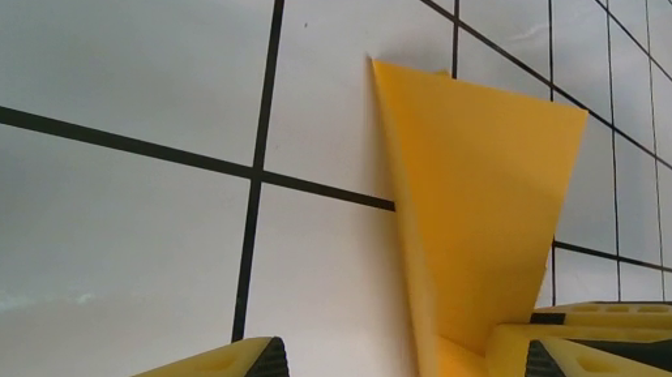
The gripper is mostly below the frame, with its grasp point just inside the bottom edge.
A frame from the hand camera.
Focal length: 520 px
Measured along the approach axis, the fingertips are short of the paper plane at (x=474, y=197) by 3.9 inches.
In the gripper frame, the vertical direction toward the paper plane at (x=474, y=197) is down.
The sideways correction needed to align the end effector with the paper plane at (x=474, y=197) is 1.0 inches right.
